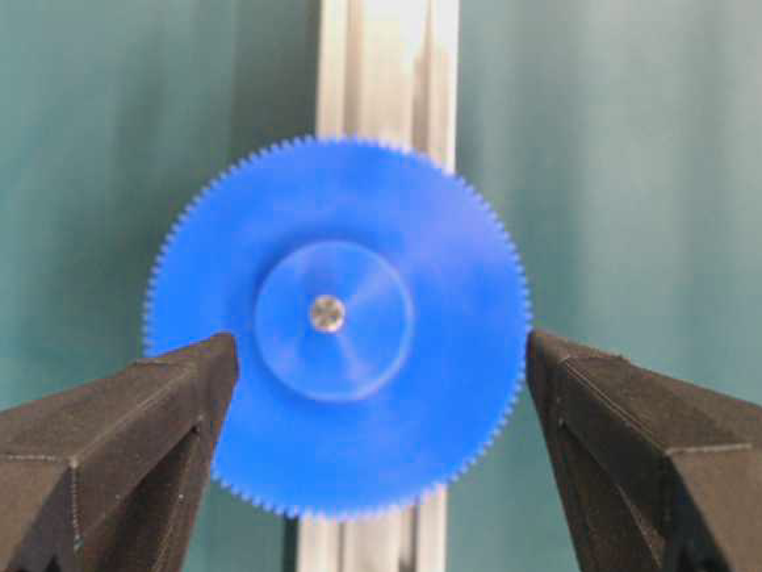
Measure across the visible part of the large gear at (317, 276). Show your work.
True size ≈ 14.8 cm
Edges: (250, 156), (435, 487)
Size in the image = √((435 - 250)² + (487 - 156)²) = 379 px
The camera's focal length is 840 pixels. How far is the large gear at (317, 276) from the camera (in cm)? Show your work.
Depth = focal length · true size / size in the image = 840 · 14.8 / 379 = 32.8 cm
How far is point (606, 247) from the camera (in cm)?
37.9
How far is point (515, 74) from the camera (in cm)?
39.0
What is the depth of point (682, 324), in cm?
37.4
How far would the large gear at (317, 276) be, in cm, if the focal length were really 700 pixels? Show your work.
Depth = focal length · true size / size in the image = 700 · 14.8 / 379 = 27.3 cm
